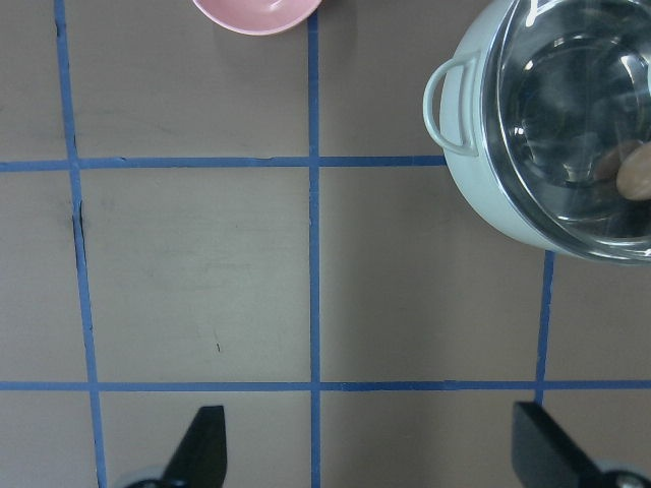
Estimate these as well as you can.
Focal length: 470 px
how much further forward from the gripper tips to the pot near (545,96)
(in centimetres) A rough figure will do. 27
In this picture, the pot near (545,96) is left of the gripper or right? right
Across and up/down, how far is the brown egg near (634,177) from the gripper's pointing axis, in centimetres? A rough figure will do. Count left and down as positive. (-25, -9)
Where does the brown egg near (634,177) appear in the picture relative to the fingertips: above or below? above
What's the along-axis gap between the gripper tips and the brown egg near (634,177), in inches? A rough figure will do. 10
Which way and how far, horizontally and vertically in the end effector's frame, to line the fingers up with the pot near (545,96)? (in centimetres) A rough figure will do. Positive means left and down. (-18, -16)
